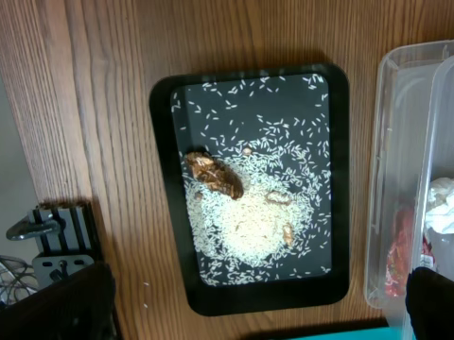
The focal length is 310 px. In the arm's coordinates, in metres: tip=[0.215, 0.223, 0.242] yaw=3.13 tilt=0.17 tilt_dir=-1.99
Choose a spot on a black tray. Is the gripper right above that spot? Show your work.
Black tray: at (316, 289)
Spot straight below the gripper: (247, 134)
Error right in the picture: about 0.087 m
Error up in the picture: about -0.201 m
Picture right, in the arm's axes = (cos(yaw), sin(yaw)) = (cos(3.13), sin(3.13)) = (-1.000, 0.012)
Picture up, in the arm's axes = (-sin(yaw), cos(yaw)) = (-0.012, -1.000)
Move = error right * picture right + error up * picture up = 0.087 * (-1.000, 0.012) + (-0.201) * (-0.012, -1.000) = (-0.085, 0.202) m
New position = tip + move = (0.215, 0.223) + (-0.085, 0.202) = (0.130, 0.425) m
Distance to move = sqrt((-0.085)^2 + 0.202^2) = 0.219 m
Lined up (within 0.02 m)? 0.219 >= 0.02, so no
